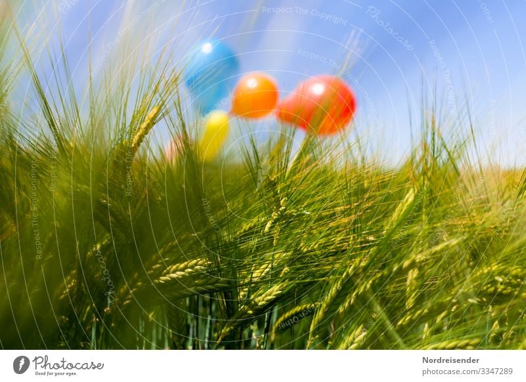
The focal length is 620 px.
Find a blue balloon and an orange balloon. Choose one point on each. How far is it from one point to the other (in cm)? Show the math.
Blue balloon: at (210, 73), depth ≈ 254.6 cm
Orange balloon: at (254, 96), depth ≈ 261.6 cm
Gap across the image ≈ 19.8 cm
Depth gap = 261.6 - 254.6 = 7.0 cm
Straight-line distance = √(gap across the image² + depth gap²) = √(19.8² + 7.0²) = 21.0 cm
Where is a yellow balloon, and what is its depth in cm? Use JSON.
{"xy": [214, 134], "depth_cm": 239.7}
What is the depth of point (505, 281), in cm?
225.0
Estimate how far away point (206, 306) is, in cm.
232.8
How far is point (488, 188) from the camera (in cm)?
237.0
